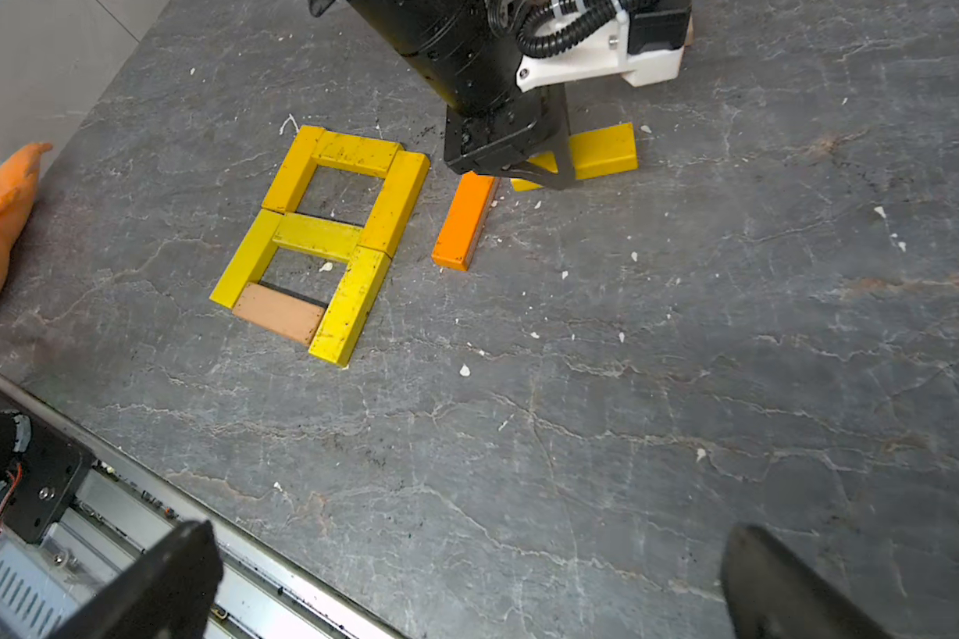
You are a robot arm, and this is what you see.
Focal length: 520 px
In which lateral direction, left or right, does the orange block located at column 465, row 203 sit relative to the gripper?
left
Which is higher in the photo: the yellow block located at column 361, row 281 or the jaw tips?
the yellow block located at column 361, row 281
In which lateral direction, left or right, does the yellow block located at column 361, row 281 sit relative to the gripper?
left
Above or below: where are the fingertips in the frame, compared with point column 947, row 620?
above
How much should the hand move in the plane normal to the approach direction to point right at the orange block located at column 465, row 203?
left 1.3 centimeters, then down 7.0 centimeters
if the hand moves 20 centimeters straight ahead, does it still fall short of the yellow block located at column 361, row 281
yes
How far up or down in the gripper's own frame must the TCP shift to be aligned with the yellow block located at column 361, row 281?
down 12.2 centimeters
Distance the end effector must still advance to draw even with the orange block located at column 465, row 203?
32.9 centimeters
